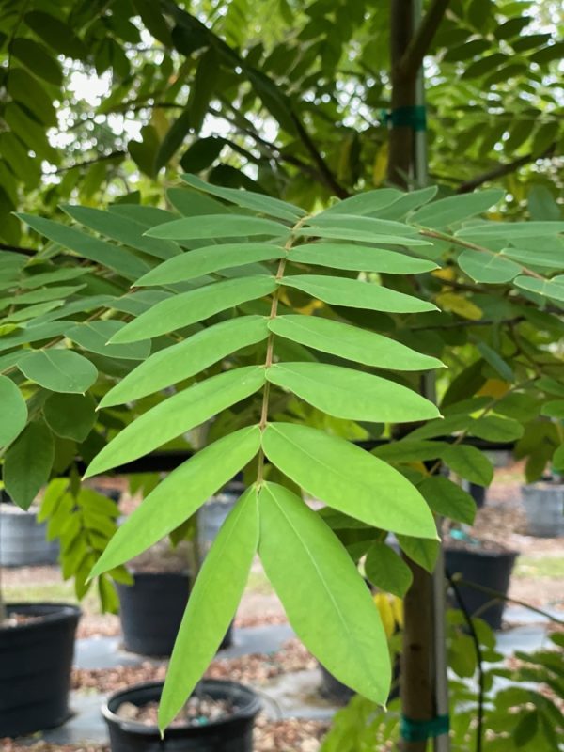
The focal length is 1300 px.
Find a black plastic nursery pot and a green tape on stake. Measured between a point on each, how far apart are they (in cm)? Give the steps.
Black plastic nursery pot: pixel (155, 612), depth ≈ 469.3 cm
Green tape on stake: pixel (424, 728), depth ≈ 188.0 cm
Gap across the image ≈ 74.3 cm
Depth gap = 469.3 − 188.0 = 281.3 cm
Distance = √(gap across the image² + depth gap²) = √(74.3² + 281.3²) = 290.9 cm
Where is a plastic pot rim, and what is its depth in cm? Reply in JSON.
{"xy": [185, 728], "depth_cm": 307.9}
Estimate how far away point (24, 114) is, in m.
1.94
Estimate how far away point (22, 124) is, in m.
1.94
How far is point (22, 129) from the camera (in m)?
1.93
